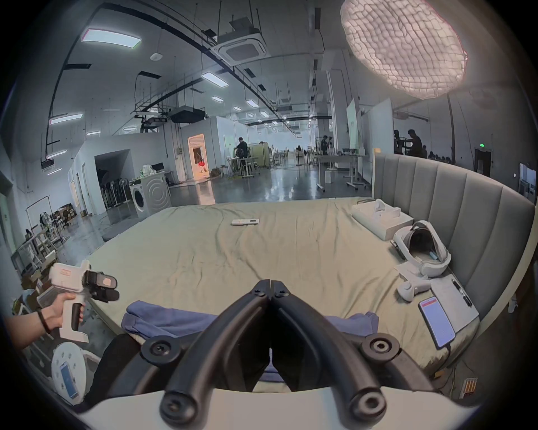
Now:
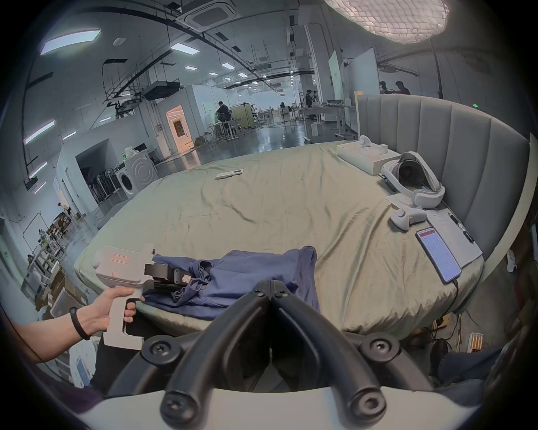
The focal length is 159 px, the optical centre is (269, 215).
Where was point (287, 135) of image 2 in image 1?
[300, 180]
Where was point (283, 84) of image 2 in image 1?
[300, 127]
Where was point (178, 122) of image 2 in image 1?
[198, 149]
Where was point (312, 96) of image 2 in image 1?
[327, 142]
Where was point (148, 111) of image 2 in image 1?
[171, 133]
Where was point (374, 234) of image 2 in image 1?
[380, 306]
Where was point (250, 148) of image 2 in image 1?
[264, 189]
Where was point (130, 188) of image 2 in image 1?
[142, 205]
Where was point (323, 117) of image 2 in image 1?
[337, 164]
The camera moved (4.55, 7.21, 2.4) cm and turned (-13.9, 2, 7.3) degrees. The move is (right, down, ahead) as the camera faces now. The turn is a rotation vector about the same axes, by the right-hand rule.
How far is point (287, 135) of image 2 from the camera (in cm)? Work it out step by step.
Same point in image 1: (300, 180)
Lens distortion: too large to triangulate
Depth ≈ 409.7 cm
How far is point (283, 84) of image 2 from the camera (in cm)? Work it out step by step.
Same point in image 1: (300, 127)
Lens distortion: too large to triangulate
Depth ≈ 529.5 cm
